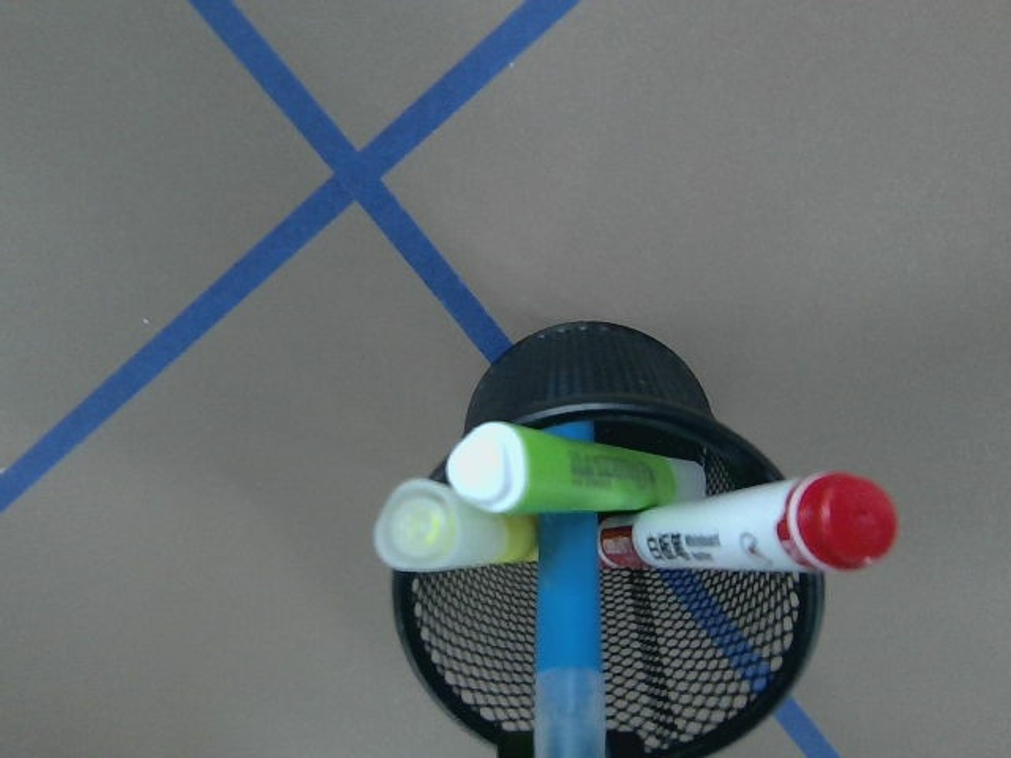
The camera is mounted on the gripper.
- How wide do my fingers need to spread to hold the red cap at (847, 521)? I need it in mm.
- Approx. 14 mm.
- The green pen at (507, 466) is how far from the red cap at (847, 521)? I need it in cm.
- Approx. 5.1 cm.
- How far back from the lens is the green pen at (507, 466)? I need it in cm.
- Approx. 11.9 cm.
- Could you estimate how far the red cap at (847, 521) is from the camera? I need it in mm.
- Approx. 103 mm.
